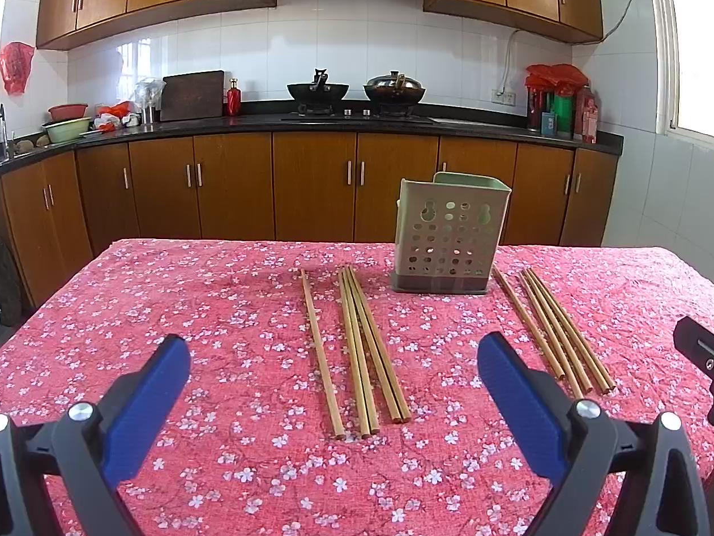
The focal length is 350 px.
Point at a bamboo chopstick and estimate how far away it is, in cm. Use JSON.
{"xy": [310, 310], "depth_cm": 37.6}
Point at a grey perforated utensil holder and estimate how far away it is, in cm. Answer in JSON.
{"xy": [452, 217], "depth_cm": 38.2}
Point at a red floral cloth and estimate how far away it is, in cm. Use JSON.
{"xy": [266, 511], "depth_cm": 16.4}
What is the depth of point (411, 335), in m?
0.340
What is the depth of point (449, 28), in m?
1.735
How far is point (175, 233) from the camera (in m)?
1.628
